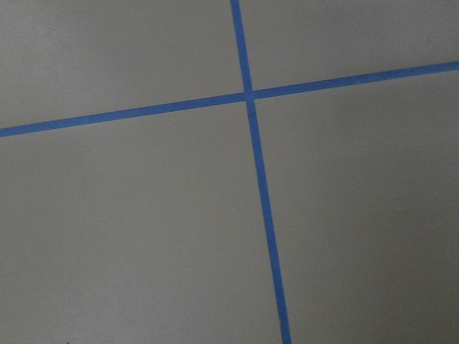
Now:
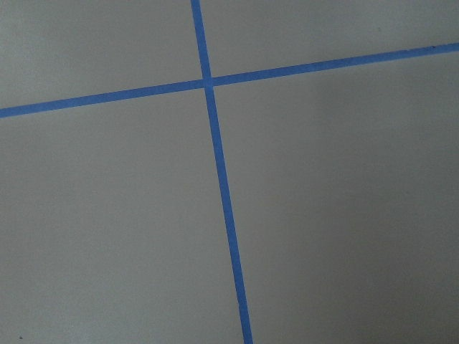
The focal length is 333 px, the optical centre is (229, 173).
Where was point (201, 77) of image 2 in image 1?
[242, 90]
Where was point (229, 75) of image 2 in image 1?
[270, 88]
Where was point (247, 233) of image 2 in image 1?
[286, 246]
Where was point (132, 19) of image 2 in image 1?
[175, 32]
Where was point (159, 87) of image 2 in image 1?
[201, 100]
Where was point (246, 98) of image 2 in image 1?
[287, 111]
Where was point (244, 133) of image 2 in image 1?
[285, 146]
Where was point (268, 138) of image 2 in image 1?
[309, 152]
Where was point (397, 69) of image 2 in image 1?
[444, 82]
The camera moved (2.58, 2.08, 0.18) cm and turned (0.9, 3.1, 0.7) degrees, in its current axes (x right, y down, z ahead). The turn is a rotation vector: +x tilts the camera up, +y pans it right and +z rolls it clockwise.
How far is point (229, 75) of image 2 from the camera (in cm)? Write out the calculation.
Match in image 1: (270, 88)
Lens distortion: small
Without the rotation = (270, 88) rotated by (-0.9, -3.1, -0.7) degrees = (251, 94)
Shift in x = 251 - 229 = 22 px
Pixels from centre = 251 - 229 = 22 px
Depth = (focal length * move right - pixels from centre * move ahead) / shift = (333 * 2.58 - 22 * 0.18) / 22 = (859.14 - 3.96) / 22 = 855.18 / 22 = 38.9 cm
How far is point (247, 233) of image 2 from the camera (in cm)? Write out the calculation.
Match in image 1: (286, 246)
Lens distortion: small
Without the rotation = (286, 246) rotated by (-0.9, -3.1, -0.7) degrees = (269, 250)
Shift in x = 269 - 247 = 22 px
Pixels from centre = 269 - 229 = 40 px
Depth = (focal length * move right - pixels from centre * move ahead) / shift = (333 * 2.58 - 40 * 0.18) / 22 = (859.14 - 7.2) / 22 = 851.94 / 22 = 38.7 cm
